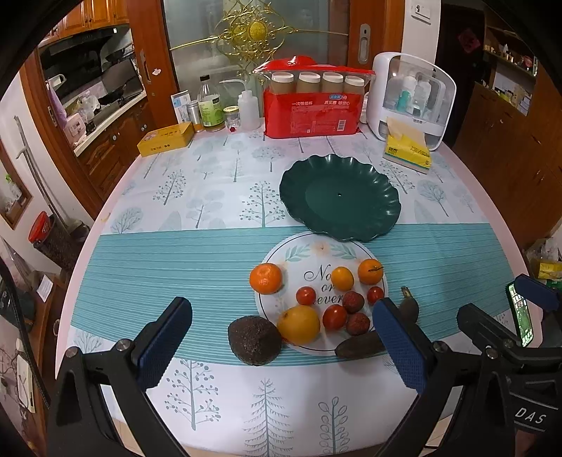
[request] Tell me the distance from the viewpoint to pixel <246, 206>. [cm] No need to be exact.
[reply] 42cm
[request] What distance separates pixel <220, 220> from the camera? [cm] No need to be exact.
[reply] 40cm
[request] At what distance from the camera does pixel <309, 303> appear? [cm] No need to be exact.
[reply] 28cm
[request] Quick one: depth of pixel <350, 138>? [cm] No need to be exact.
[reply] 57cm
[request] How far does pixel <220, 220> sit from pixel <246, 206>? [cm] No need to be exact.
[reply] 6cm
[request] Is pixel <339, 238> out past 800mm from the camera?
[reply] Nope
